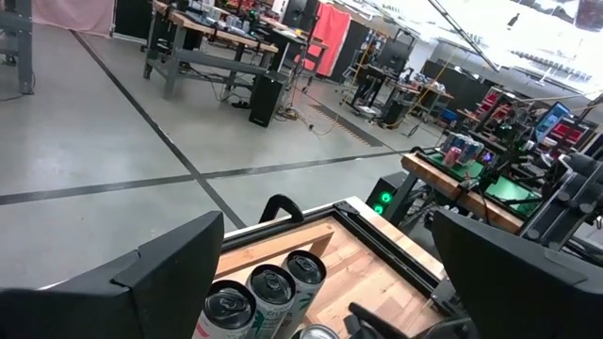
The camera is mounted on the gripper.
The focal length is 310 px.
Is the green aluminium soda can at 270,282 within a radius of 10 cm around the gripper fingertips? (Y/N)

N

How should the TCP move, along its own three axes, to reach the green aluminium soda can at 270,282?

left 4.7 cm / down 17.6 cm / forward 17.9 cm

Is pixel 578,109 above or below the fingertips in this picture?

above

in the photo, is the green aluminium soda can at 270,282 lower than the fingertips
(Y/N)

Y

